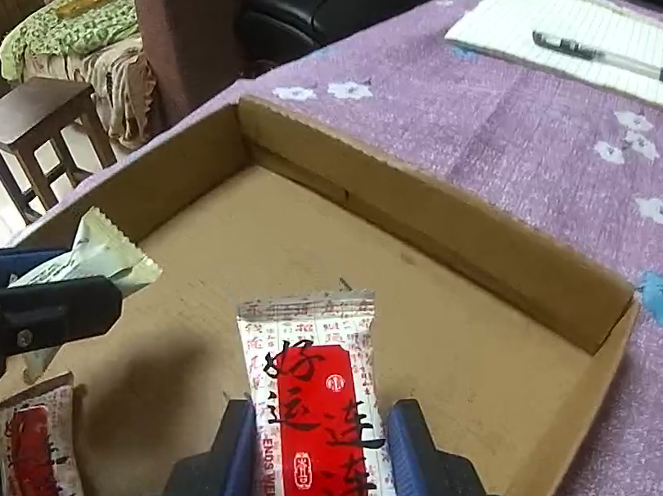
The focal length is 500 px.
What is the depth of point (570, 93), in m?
0.29
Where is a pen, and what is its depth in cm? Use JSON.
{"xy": [570, 47], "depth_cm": 31.9}
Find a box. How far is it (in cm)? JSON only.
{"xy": [501, 328], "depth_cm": 18.1}
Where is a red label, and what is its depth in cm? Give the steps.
Position in the image: (324, 472)
Endpoints: (280, 431), (362, 418)
Apparent size = √((362 - 280)² + (431 - 418)²) = 83 px
Actual size ≈ 2.0 cm
Depth = focal length · actual size / apparent size = 500 · 2.0 / 83 = 12.0 cm
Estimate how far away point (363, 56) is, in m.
0.33
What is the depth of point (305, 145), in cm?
22.3
